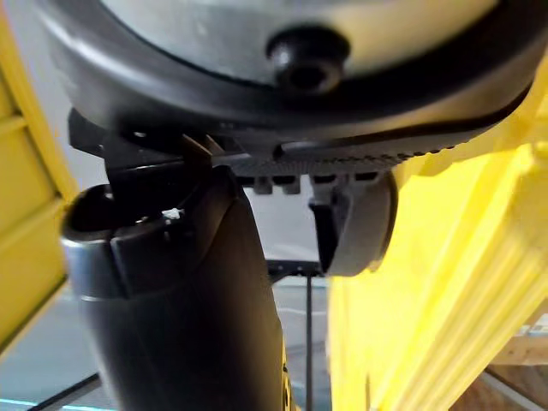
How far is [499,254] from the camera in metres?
0.107

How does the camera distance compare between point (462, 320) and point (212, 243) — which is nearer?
point (212, 243)

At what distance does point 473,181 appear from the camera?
0.104 metres

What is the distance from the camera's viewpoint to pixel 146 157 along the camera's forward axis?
0.225 ft

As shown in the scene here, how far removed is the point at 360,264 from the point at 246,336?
18.5cm

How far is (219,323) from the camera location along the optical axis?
0.065m

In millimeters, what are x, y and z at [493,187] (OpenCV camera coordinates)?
(80, -8, 97)

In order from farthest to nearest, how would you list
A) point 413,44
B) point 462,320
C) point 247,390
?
point 462,320
point 247,390
point 413,44

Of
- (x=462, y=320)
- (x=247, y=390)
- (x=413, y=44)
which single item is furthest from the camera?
(x=462, y=320)

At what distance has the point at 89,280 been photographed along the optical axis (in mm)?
55

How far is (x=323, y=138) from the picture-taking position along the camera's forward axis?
6.5 centimetres

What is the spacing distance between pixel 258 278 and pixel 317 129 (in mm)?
50

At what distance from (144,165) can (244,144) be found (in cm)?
2.7

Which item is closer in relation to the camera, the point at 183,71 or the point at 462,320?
the point at 183,71

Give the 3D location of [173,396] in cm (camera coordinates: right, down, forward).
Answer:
(-2.6, 4.6, 6.3)

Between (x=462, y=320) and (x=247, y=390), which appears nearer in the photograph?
(x=247, y=390)

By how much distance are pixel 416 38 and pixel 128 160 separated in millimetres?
72

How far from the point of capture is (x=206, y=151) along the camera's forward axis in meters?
0.079

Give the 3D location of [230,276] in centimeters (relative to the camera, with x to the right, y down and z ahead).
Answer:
(-1.3, 1.9, 7.1)

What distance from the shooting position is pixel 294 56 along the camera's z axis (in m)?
0.048

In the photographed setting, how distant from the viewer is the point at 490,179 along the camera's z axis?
0.097 m

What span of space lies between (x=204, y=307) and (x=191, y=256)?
0.013 metres

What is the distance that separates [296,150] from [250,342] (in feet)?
0.184
